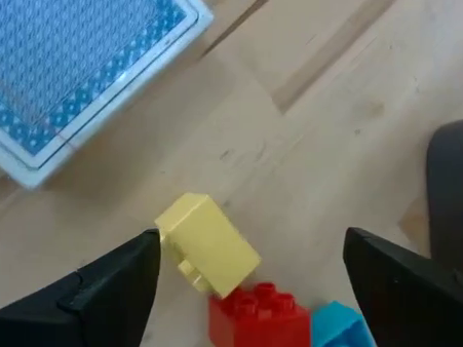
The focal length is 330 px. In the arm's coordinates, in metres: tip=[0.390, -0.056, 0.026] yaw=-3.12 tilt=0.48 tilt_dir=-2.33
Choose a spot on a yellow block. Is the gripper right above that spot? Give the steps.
Yellow block: pixel (217, 258)
Going straight down, the gripper lands at: (246, 237)
Gap right in the image ≈ -0.011 m
Gap up in the image ≈ -0.006 m
Image right, in the arm's axes = (cos(yaw), sin(yaw)) = (cos(-3.12), sin(-3.12)) = (-1.000, -0.022)
Image up, in the arm's axes = (-sin(yaw), cos(yaw)) = (0.022, -1.000)
Move = gap right · image right + gap up · image up = -0.011 · (-1.000, -0.022) + (-0.006) · (0.022, -1.000) = (0.011, 0.006) m
Target = tip + move = (0.390, -0.056) + (0.011, 0.006) = (0.401, -0.050) m
Length of the move = √(0.011² + 0.006²) = 0.013 m
Lined up (within 0.02 m)? 0.013 < 0.02, so yes
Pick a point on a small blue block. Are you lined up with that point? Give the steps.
Small blue block: pixel (342, 340)
Going straight down, the gripper lands at: (246, 237)
Gap right in the image ≈ 0.053 m
Gap up in the image ≈ -0.051 m
Image right, in the arm's axes = (cos(yaw), sin(yaw)) = (cos(-3.12), sin(-3.12)) = (-1.000, -0.022)
Image up, in the arm's axes = (-sin(yaw), cos(yaw)) = (0.022, -1.000)
Move = gap right · image right + gap up · image up = 0.053 · (-1.000, -0.022) + (-0.051) · (0.022, -1.000) = (-0.054, 0.050) m
Target = tip + move = (0.390, -0.056) + (-0.054, 0.050) = (0.336, -0.006) m
Length of the move = √((-0.054)² + 0.050²) = 0.074 m
Lined up (within 0.02 m)? 0.074 ≥ 0.02, so no
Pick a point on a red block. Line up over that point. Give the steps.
Red block: pixel (260, 334)
Going straight down, the gripper lands at: (246, 237)
Gap right in the image ≈ 0.005 m
Gap up in the image ≈ -0.035 m
Image right, in the arm's axes = (cos(yaw), sin(yaw)) = (cos(-3.12), sin(-3.12)) = (-1.000, -0.022)
Image up, in the arm's axes = (-sin(yaw), cos(yaw)) = (0.022, -1.000)
Move = gap right · image right + gap up · image up = 0.005 · (-1.000, -0.022) + (-0.035) · (0.022, -1.000) = (-0.006, 0.035) m
Target = tip + move = (0.390, -0.056) + (-0.006, 0.035) = (0.384, -0.021) m
Length of the move = √((-0.006)² + 0.035²) = 0.036 m
Lined up before the move (within 0.02 m)? 0.036 ≥ 0.02, so no
